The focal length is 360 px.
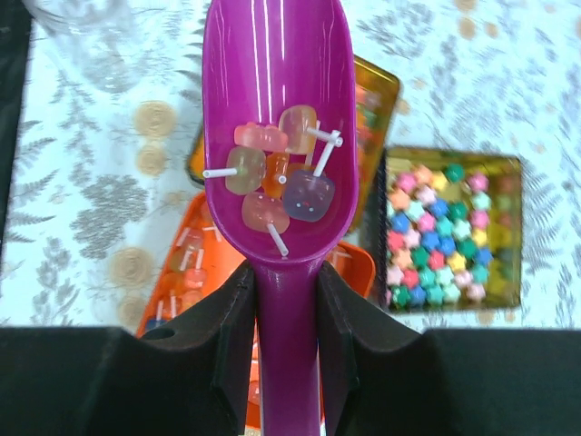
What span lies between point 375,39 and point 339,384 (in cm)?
42.7

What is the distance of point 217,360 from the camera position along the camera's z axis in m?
0.068

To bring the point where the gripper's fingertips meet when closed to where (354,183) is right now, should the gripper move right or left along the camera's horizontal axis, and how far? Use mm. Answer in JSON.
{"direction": "right", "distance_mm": 26}

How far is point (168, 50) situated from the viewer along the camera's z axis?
356mm

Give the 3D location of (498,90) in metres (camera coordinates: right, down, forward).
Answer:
(0.269, -0.170, 0.456)

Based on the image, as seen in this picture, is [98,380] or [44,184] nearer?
[98,380]

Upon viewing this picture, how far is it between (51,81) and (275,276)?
334 mm

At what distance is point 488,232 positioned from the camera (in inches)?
16.82

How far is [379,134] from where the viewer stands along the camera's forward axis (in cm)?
36.9

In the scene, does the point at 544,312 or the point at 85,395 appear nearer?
the point at 85,395

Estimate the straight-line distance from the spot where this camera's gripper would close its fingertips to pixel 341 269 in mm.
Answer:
242

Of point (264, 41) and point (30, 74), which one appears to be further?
point (30, 74)

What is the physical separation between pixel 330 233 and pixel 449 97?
0.385 meters

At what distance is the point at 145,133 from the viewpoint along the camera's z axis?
0.349 meters

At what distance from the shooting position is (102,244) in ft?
1.104

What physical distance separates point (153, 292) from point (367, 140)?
266mm

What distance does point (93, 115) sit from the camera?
337 mm

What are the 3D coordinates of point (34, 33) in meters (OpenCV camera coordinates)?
(-0.237, -0.175, 0.327)

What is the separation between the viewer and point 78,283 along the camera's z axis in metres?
0.330

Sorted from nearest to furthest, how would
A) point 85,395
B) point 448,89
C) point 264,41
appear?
point 85,395 → point 264,41 → point 448,89

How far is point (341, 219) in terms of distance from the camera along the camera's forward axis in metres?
0.140

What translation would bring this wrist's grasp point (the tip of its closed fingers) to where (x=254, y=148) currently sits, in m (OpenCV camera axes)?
(-0.014, -0.051, 0.004)

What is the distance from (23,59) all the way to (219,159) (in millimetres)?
311

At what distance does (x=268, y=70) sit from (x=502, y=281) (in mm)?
388

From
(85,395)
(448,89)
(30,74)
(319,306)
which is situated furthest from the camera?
(448,89)

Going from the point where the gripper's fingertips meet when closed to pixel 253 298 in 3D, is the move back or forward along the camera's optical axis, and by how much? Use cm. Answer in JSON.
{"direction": "back", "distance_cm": 2.5}

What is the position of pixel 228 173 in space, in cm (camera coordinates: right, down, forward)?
(-2.5, -1.9, 14.4)
